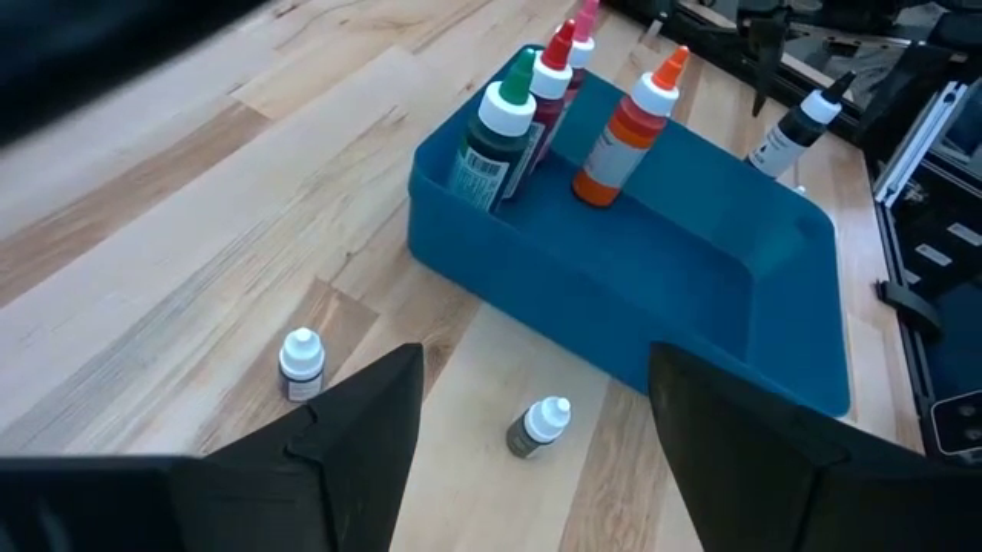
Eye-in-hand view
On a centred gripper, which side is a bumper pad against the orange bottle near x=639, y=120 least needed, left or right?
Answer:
Left
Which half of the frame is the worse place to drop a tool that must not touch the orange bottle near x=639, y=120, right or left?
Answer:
Right
